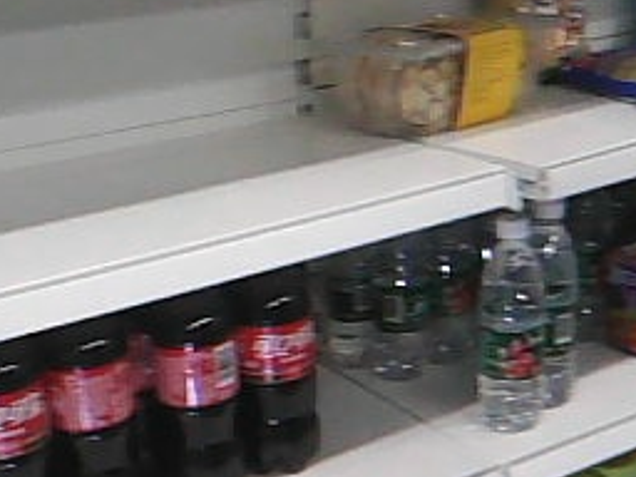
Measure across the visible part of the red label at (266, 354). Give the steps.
Actual size ≈ 7.4 cm
Edge pixels: (238, 359), (317, 347)
Size in the image = √((317 - 238)² + (359 - 347)²) = 80 px
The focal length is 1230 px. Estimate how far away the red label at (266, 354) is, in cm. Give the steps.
Depth = focal length · actual size / size in the image = 1230 · 7.4 / 80 = 113.8 cm
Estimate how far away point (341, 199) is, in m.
1.019
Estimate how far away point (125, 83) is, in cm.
122.0
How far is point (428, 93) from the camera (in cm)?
116.8
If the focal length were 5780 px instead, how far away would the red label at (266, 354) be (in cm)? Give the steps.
Depth = focal length · actual size / size in the image = 5780 · 7.4 / 80 = 534.6 cm
